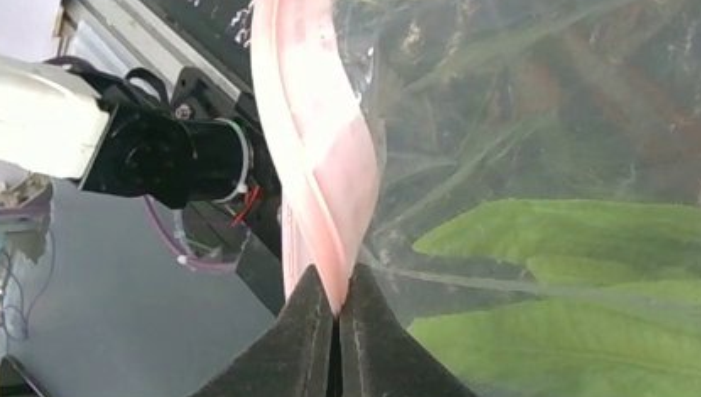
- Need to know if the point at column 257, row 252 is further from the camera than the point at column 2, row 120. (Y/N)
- Y
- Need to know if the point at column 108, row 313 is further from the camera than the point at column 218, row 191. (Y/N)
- Y
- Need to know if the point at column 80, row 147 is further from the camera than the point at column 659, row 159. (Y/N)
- Y
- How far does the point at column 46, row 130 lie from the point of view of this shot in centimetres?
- I'd say 43.1 centimetres.
